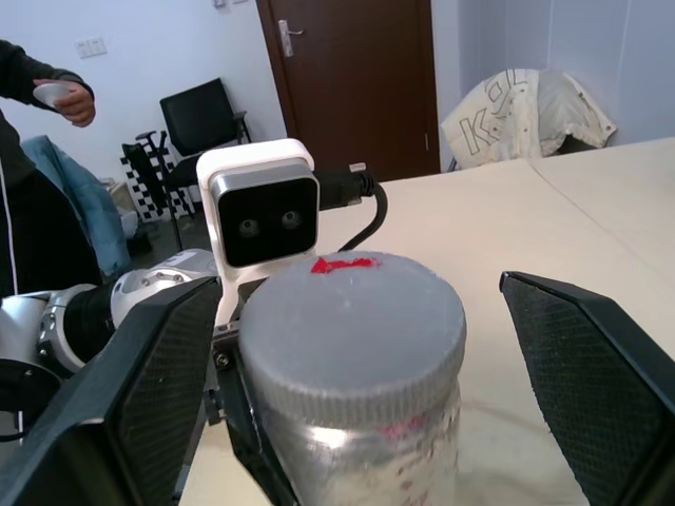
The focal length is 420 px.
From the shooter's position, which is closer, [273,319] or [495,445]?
[273,319]

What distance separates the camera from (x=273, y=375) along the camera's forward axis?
8.2 cm

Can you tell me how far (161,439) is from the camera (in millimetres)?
66

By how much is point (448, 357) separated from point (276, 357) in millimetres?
34

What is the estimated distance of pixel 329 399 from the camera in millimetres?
76

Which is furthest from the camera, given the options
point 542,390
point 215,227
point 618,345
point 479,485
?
point 479,485

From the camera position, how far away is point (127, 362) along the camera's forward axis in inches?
2.42

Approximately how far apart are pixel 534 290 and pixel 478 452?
22.0 cm

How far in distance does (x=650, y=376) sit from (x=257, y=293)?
7.9cm

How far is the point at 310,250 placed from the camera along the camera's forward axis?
0.183m

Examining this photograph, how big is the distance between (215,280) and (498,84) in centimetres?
150.6

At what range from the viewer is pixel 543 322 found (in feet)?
0.278

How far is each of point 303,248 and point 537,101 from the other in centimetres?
126.3

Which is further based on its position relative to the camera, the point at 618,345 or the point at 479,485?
the point at 479,485

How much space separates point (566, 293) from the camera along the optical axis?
7.8cm

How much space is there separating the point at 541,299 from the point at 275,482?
0.267ft

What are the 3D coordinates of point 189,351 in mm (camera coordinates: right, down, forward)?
(-28, 20, 79)

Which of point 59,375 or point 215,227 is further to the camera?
point 59,375

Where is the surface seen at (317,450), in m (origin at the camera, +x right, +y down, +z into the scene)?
(-0.003, 0.041, 0.085)

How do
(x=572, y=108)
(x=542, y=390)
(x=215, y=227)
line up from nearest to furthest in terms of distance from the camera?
(x=542, y=390), (x=215, y=227), (x=572, y=108)

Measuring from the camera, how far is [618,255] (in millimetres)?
417

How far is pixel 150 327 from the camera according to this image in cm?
6.9

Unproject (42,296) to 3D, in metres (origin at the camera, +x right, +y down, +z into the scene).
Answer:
(-0.216, 0.035, 0.305)
